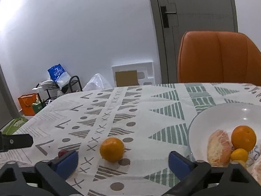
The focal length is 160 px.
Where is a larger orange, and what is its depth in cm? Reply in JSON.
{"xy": [111, 149], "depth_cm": 22.8}
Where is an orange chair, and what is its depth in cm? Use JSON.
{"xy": [222, 58], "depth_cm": 59.0}
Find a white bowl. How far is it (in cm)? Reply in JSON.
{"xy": [224, 113], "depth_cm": 23.8}
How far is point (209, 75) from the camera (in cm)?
60.0
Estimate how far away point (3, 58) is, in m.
1.96
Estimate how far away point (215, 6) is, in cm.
107.9
